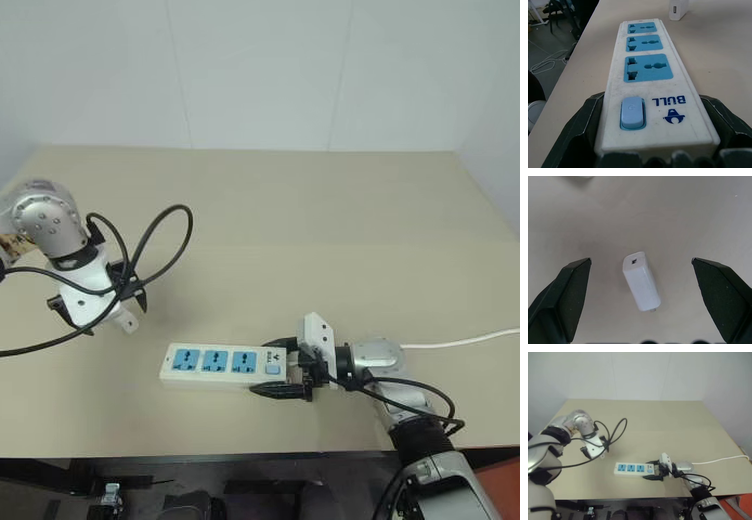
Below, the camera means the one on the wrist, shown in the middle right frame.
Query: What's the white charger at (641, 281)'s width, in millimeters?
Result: approx. 23mm
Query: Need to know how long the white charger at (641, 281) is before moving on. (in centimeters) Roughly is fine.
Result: approx. 6cm
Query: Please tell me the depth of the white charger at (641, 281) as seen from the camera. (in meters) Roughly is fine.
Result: approx. 0.13m
